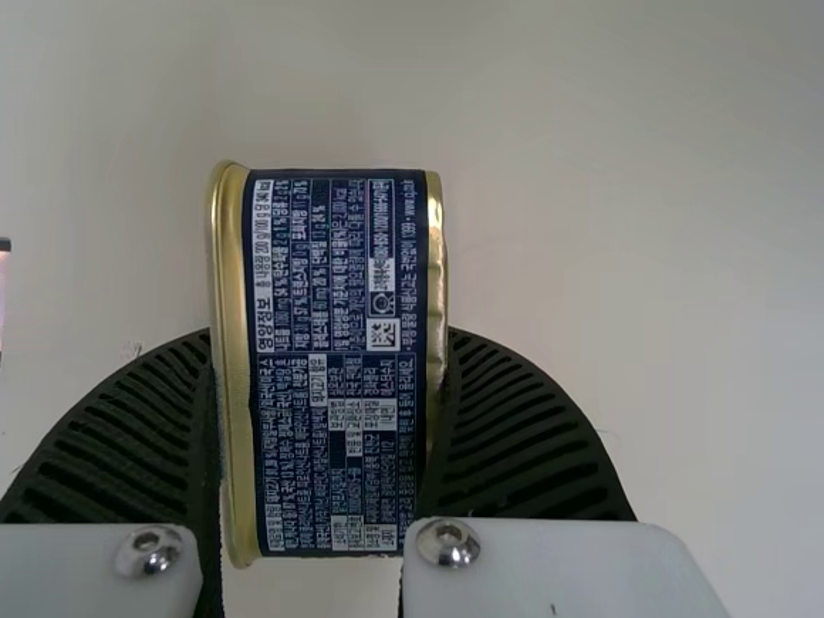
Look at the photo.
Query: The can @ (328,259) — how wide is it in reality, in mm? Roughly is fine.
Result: Roughly 47mm.
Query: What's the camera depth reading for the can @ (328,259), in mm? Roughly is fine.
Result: Approximately 111mm.
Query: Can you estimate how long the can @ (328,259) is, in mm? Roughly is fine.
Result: 81mm end to end.
